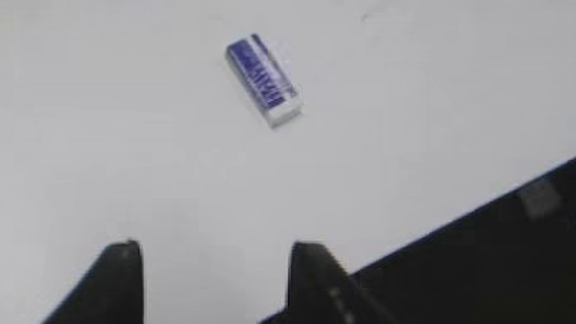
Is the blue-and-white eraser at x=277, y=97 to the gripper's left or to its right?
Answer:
To grasp the blue-and-white eraser at x=277, y=97, the jaws have to slide right.
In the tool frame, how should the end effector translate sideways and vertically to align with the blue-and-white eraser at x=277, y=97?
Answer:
The alignment correction needed for the blue-and-white eraser at x=277, y=97 in the gripper's own frame is 37 millimeters to the right and 57 millimeters down.
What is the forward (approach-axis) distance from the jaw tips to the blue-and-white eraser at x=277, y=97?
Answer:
Only counting the approach direction, the blue-and-white eraser at x=277, y=97 is forward of the fingertip plane by 246 millimeters.
